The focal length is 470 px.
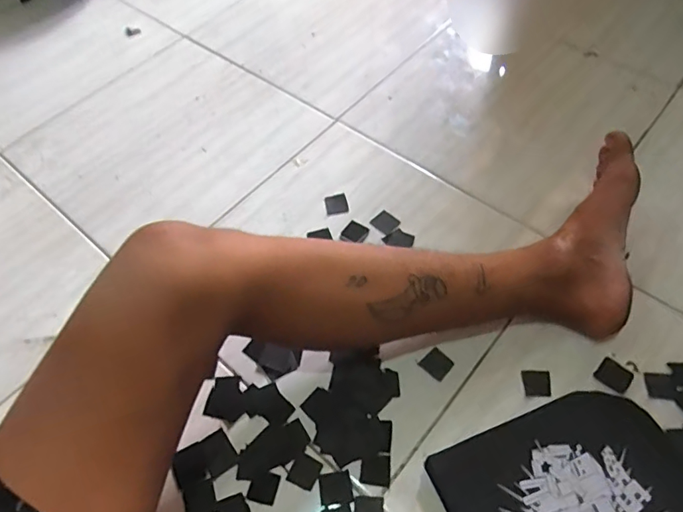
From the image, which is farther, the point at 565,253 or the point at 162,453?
the point at 565,253

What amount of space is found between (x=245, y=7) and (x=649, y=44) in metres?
0.787

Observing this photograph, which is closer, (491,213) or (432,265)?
(432,265)

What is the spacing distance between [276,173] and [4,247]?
41.1 centimetres

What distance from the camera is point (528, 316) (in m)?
0.575

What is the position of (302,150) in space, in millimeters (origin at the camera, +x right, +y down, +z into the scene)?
(-63, -170, 763)

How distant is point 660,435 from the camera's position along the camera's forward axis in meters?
0.500

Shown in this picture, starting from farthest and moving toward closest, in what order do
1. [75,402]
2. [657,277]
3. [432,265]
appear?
[657,277], [432,265], [75,402]

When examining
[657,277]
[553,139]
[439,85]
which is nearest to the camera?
[657,277]

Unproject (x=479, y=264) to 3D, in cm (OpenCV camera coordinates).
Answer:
(15.1, 1.0, 52.2)

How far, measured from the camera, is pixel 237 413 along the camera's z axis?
54.2 cm

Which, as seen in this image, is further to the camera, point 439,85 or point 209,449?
point 439,85

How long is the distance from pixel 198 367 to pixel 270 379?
13.8cm

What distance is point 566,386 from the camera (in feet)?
1.734

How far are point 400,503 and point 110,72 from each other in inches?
35.75

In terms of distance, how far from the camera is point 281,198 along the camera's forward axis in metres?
0.714

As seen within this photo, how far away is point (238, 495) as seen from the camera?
496 millimetres

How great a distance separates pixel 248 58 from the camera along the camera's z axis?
90.1cm

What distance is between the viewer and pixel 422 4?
101.8 cm

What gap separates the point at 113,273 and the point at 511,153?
1.935ft

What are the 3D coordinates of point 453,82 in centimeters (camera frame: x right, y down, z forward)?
(20.0, -30.8, 84.3)

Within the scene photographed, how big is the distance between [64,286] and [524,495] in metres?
0.625

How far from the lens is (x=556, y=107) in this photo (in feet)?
2.607
